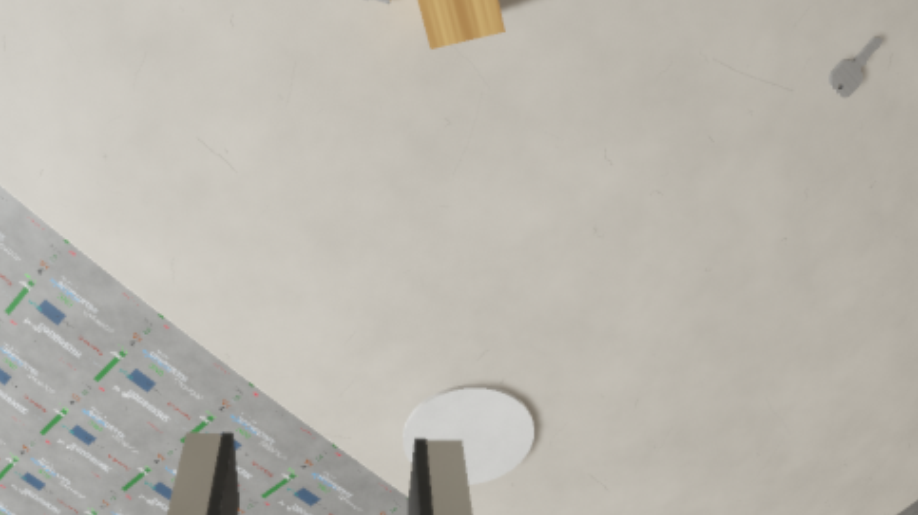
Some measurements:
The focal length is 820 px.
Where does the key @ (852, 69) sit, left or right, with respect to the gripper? Right.
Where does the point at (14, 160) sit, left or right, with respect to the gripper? Left.
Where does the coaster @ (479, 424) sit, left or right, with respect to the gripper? Right.
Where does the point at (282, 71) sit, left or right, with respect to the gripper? Left.
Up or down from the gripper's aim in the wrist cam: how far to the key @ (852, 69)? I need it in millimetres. Up 13 mm.
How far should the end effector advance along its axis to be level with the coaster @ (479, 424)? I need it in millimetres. 293 mm.
